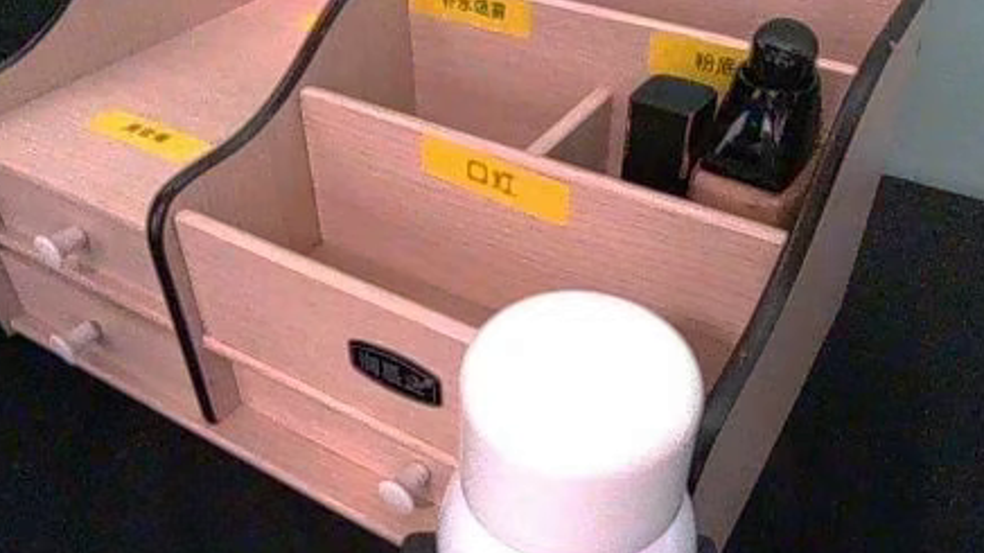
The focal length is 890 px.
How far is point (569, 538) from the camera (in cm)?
11.9
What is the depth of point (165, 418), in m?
0.312
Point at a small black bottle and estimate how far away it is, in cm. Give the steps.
Location: (766, 127)
Endpoints: (747, 181), (802, 24)
Span in the image = sqrt((802 - 747)**2 + (181 - 24)**2) = 166 px
True span ~ 4.2 cm
Distance = focal length * true span / span in the image = 890 * 4.2 / 166 = 22.5 cm
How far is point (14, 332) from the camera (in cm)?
34.5
